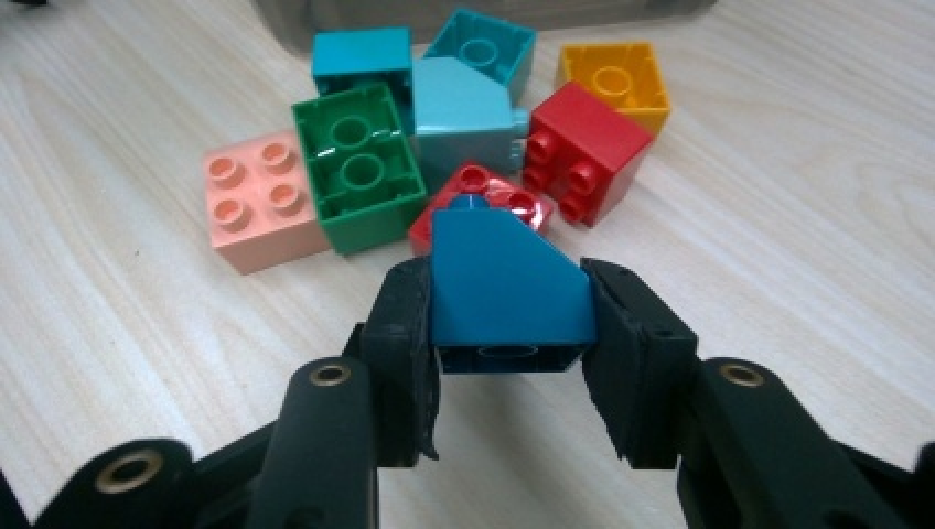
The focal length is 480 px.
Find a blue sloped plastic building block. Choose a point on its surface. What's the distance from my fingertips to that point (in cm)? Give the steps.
Where the fingertips would meet: at (504, 292), depth ≈ 11.2 cm
Blue sloped plastic building block: at (473, 128), depth ≈ 14.0 cm
Forward = object depth − fingertip depth = 14.0 − 11.2 = 2.8 cm
Right of the fingertips ≈ -0.7 cm
Down from the fingertips ≈ -4.6 cm
Straight-line distance = √(forward² + right² + down²) = √(2.8² + (-0.7)² + (-4.6)²) = 5.4 cm
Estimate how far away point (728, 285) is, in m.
0.151
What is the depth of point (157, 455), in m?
0.056
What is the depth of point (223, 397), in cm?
13.8
